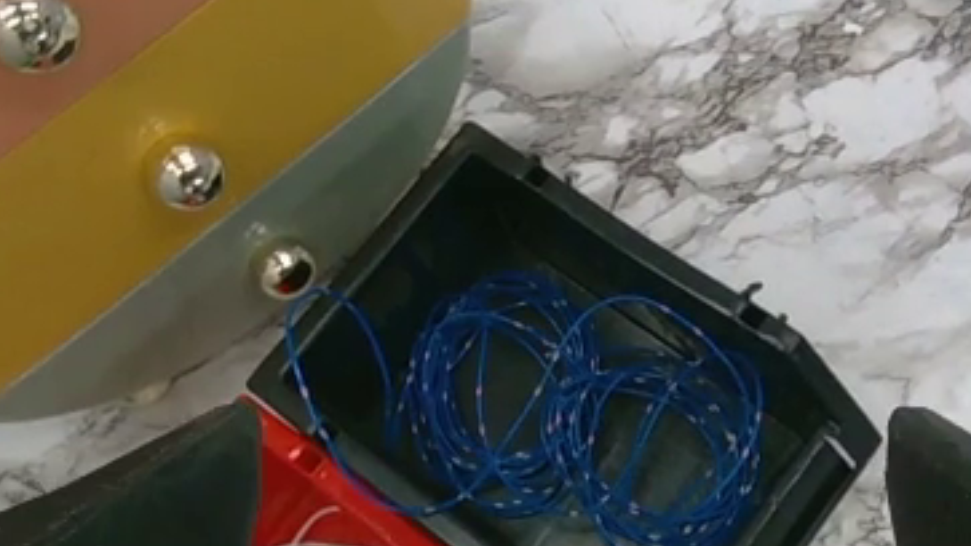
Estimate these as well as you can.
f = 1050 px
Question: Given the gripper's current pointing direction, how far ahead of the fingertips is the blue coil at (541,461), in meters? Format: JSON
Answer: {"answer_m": 0.126}

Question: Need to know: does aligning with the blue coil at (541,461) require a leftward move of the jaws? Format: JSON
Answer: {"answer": true}

